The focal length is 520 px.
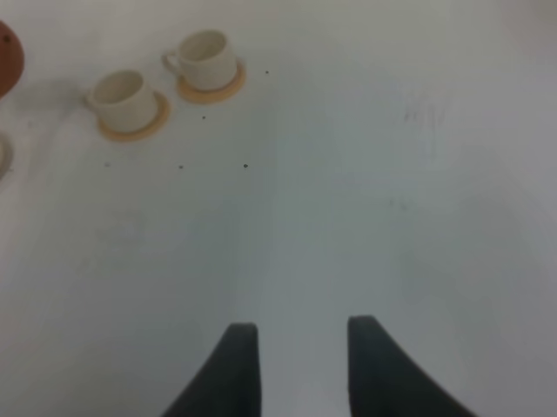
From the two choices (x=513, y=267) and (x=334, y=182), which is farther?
(x=334, y=182)

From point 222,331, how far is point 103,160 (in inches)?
9.63

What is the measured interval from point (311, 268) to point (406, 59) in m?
0.27

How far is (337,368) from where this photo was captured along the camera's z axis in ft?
1.17

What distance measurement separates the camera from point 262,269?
1.374 feet

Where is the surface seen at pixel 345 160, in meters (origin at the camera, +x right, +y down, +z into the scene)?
(0.063, -0.047, 0.478)

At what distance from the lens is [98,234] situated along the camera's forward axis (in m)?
0.47

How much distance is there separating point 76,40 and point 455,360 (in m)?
0.61

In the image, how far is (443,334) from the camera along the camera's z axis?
361 mm

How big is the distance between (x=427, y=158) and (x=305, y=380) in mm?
224

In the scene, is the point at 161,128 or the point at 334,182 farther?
the point at 161,128

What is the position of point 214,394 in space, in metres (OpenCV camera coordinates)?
(-0.010, 0.030, 0.086)

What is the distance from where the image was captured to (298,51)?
0.60 m

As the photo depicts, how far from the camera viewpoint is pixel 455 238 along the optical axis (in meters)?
0.41

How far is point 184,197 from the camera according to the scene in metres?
0.48

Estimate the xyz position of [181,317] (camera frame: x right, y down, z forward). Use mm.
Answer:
(-73, 82, 405)

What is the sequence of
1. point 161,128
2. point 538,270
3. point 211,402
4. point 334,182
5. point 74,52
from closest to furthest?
point 211,402, point 538,270, point 334,182, point 161,128, point 74,52

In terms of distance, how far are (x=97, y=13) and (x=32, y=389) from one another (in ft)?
1.74

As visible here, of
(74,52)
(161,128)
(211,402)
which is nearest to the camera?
(211,402)

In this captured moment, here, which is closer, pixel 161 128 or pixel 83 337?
pixel 83 337

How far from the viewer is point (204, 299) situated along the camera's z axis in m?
0.41

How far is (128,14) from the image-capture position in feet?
2.34

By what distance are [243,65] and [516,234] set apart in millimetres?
347
